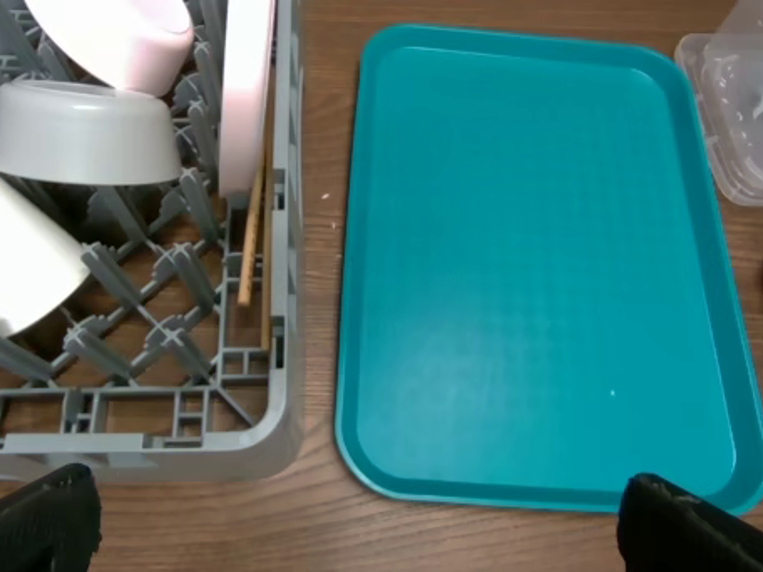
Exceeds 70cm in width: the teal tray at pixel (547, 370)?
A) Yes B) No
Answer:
B
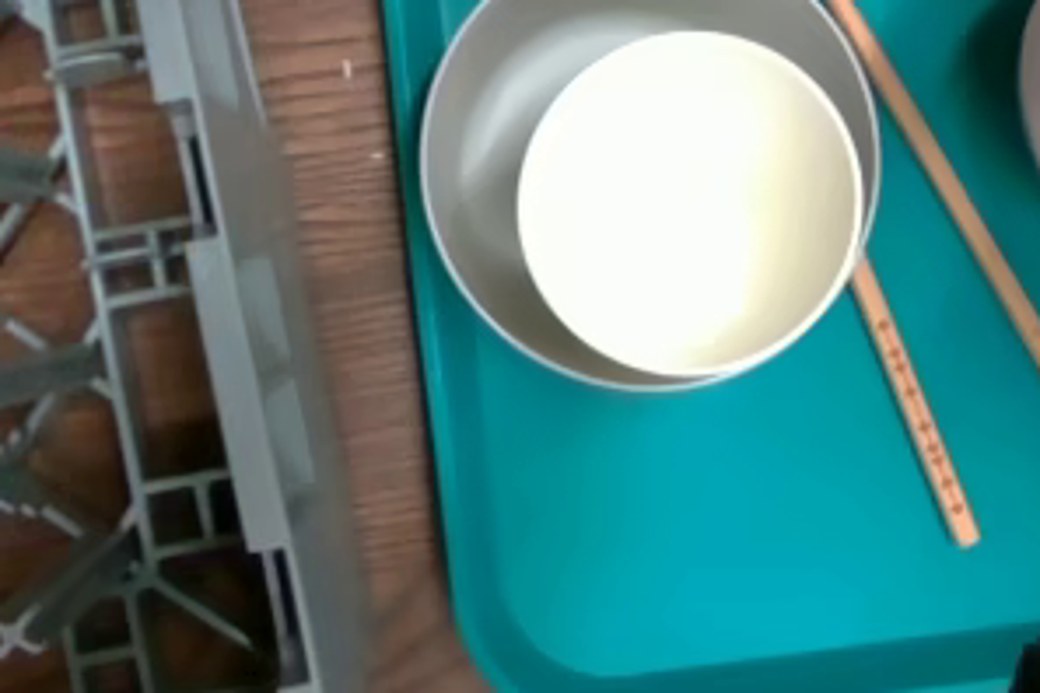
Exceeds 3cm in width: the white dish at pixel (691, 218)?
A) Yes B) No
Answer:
A
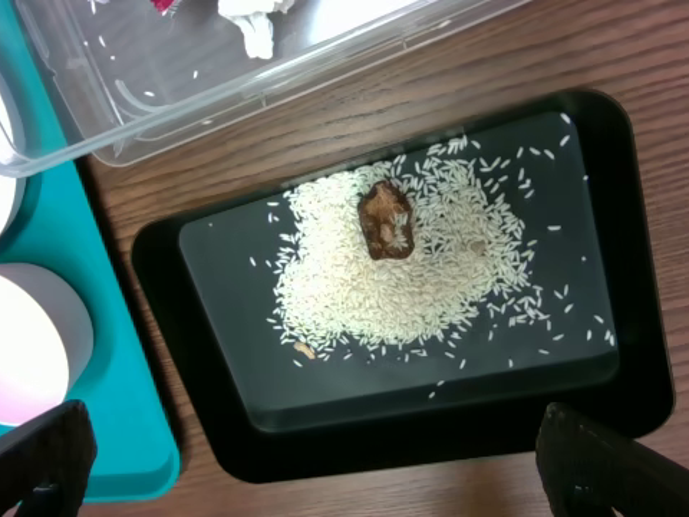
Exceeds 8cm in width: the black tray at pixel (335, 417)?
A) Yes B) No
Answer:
A
